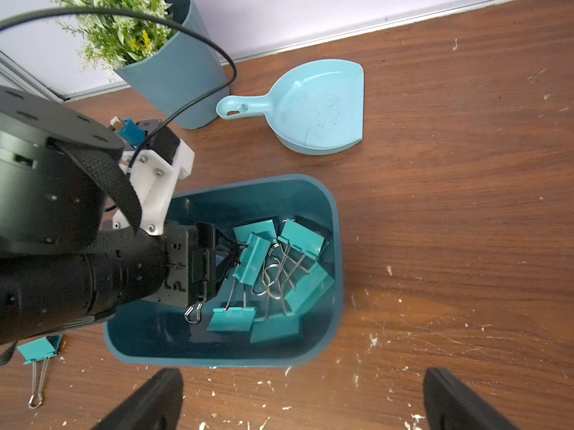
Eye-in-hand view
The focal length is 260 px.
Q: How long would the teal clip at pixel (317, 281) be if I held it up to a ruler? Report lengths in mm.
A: 52
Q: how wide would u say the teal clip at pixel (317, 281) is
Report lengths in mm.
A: 29
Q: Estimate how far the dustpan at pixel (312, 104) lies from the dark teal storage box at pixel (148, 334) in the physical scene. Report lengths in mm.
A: 352
